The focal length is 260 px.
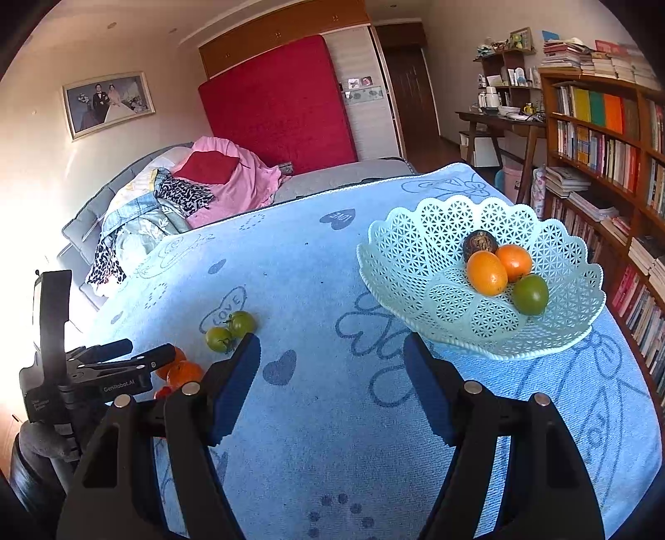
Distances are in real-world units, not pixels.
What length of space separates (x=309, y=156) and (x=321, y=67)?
3.746ft

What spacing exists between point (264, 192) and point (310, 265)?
1.747 metres

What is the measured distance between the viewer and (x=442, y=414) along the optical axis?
0.068 meters

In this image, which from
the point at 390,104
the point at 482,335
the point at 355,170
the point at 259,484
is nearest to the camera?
the point at 259,484

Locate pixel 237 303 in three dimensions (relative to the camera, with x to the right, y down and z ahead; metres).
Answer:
(-0.114, 0.038, 0.304)

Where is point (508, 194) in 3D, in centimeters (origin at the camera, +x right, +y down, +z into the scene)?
(147.3, -64.6, 165.7)

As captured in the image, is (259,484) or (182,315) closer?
(259,484)

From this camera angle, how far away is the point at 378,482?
115 millimetres

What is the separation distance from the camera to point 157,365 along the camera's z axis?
0.179 meters

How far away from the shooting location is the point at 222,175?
162.3cm

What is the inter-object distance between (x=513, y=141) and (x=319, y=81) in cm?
217.5

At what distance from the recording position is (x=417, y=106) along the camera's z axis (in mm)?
4174

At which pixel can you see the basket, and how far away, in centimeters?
(399, 266), 23.6 centimeters

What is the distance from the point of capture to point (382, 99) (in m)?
2.664

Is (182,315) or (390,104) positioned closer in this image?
(182,315)

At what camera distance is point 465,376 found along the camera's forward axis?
15.1cm

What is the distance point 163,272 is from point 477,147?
110.68 inches

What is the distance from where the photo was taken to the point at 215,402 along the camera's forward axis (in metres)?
0.069
